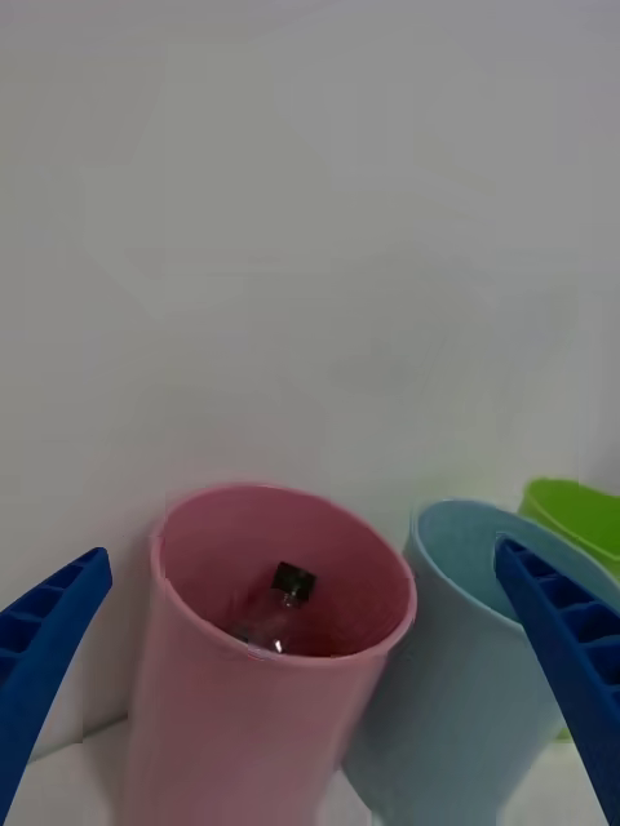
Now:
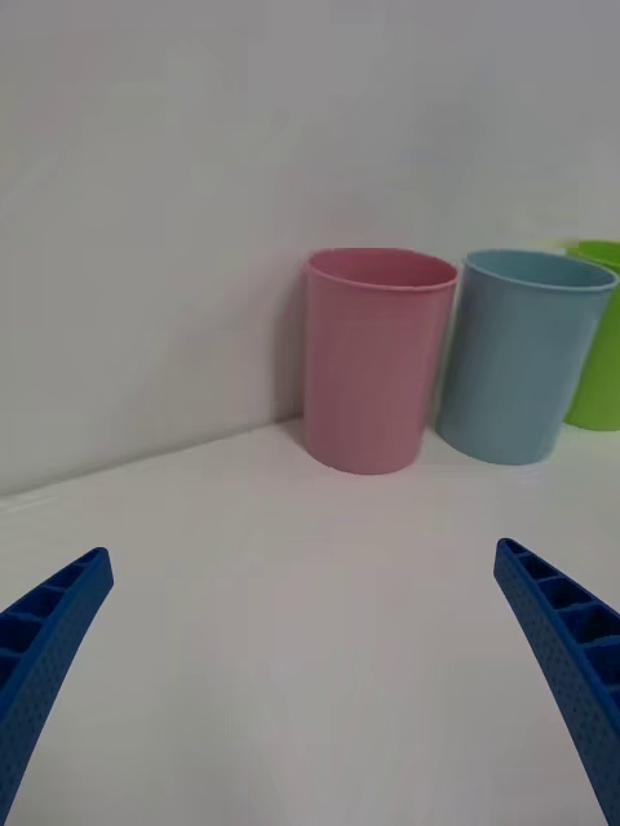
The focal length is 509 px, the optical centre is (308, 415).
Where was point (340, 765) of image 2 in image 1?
out of view
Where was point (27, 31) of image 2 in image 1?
out of view
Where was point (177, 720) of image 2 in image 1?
out of view
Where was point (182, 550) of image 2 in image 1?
out of view
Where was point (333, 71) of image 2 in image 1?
[247, 235]
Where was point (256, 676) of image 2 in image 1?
out of view
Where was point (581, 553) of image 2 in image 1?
out of view
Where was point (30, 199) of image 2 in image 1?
out of view
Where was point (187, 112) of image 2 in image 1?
out of view
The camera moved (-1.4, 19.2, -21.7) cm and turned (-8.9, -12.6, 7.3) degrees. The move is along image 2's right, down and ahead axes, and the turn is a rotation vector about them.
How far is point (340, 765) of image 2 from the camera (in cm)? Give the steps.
In image 1: out of view, so can't triangulate
Estimated depth ≈ 30.4 cm
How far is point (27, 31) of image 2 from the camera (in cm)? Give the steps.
In image 1: out of view, so can't triangulate
Estimated depth ≈ 37.6 cm
